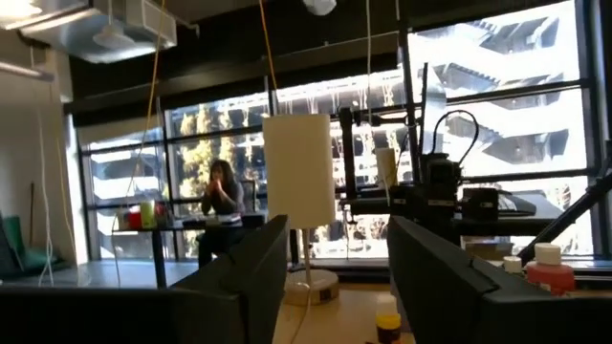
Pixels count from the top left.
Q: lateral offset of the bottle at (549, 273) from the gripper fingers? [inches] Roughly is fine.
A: Probably 12 inches to the right.
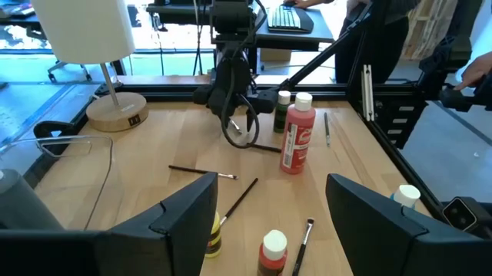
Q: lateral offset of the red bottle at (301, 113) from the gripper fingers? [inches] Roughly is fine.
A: Probably 3 inches to the right.
